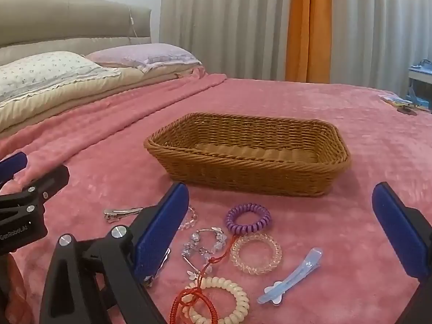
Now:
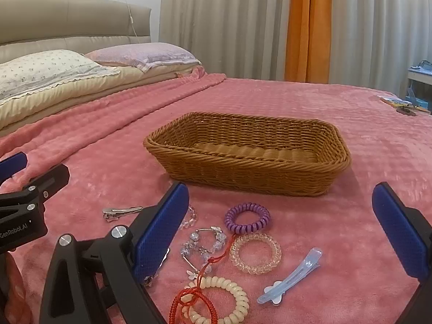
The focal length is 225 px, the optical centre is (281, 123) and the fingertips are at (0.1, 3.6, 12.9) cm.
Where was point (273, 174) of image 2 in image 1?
[273, 175]
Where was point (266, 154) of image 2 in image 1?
[266, 155]
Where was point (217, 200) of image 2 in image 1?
[218, 200]
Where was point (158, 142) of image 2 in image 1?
[158, 143]
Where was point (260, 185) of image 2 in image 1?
[260, 186]
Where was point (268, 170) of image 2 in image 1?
[269, 171]
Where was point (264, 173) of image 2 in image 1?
[264, 174]
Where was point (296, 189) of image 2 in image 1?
[296, 189]
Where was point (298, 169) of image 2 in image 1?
[299, 169]
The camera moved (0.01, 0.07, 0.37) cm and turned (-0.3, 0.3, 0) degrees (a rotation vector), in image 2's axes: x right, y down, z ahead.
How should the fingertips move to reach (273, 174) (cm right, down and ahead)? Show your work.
Match in image 1: (273, 175)
Lens distortion: small
Without the rotation = (273, 175) rotated by (0.3, -0.3, 0) degrees = (272, 174)
Shift in x = 272 − 273 = -1 px, too small to triangulate
Depth ≈ 26.9 cm
Right of the camera = (x − centre x) × depth ÷ focal length = (273 − 281) × 26.9 ÷ 225 = -1.0 cm
Down from the camera = (y − centre y) × depth ÷ focal length = (174 − 123) × 26.9 ÷ 225 = 6.1 cm
From the fingertips = (right, down, depth) − fingertips = (-1.0, 6.1, 26.9) − (0.1, 3.6, 12.9) = (-1.1, 2.5, 14.0) cm
Is that point where the fingertips would close? no
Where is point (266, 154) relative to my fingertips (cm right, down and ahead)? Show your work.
Match in image 1: (266, 155)
Lens distortion: small
Without the rotation = (266, 155) rotated by (0.3, -0.3, 0) degrees = (265, 154)
Shift in x = 265 − 266 = -1 px, too small to triangulate
Depth ≈ 39.2 cm
Right of the camera = (x − centre x) × depth ÷ focal length = (266 − 281) × 39.2 ÷ 225 = -2.6 cm
Down from the camera = (y − centre y) × depth ÷ focal length = (154 − 123) × 39.2 ÷ 225 = 5.4 cm
From the fingertips = (right, down, depth) − fingertips = (-2.6, 5.4, 39.2) − (0.1, 3.6, 12.9) = (-2.7, 1.8, 26.3) cm
Is that point where the fingertips would close? no
